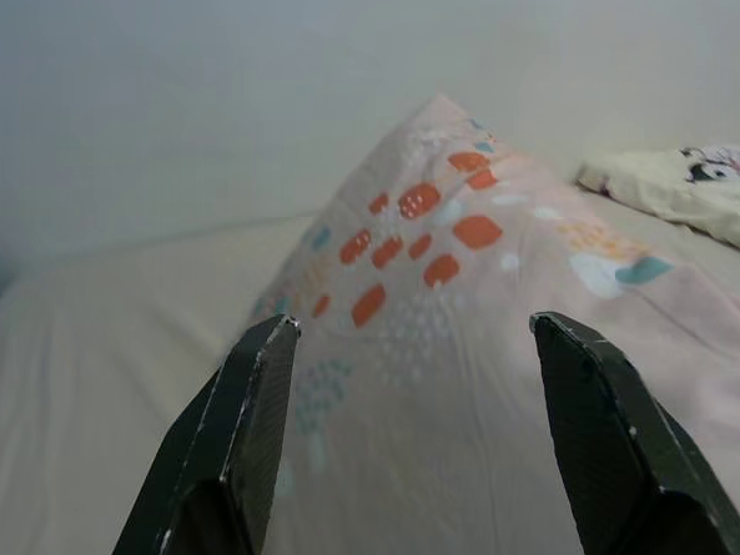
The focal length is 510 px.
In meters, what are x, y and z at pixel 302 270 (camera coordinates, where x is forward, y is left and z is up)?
(0.392, 0.053, 0.006)

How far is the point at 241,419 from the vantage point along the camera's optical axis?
0.07 meters

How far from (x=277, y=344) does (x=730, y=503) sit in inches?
2.87

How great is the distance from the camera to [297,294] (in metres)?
0.37

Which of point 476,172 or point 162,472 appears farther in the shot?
point 476,172

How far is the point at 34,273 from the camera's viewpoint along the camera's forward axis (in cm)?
78.5

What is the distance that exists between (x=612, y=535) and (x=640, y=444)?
0.01 m

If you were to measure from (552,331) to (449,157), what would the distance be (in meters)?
0.25

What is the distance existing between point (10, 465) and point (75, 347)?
0.554 feet

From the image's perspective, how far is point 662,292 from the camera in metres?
0.21

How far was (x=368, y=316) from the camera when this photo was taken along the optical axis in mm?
284

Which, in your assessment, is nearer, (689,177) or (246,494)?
(246,494)

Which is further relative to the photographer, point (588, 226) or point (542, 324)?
point (588, 226)

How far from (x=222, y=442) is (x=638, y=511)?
0.190 feet

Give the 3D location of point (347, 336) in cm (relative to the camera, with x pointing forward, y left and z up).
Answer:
(29.0, 1.3, -3.4)

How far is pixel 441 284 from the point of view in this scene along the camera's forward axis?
265 mm

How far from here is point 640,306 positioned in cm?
20.7

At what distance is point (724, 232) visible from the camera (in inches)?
32.63

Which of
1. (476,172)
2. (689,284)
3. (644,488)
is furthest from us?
(476,172)

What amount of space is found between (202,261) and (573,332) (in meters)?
0.74

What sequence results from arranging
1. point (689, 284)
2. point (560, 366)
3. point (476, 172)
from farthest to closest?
point (476, 172)
point (689, 284)
point (560, 366)

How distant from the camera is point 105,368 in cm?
59.8

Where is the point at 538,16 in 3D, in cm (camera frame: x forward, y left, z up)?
(81.4, -27.3, 42.4)
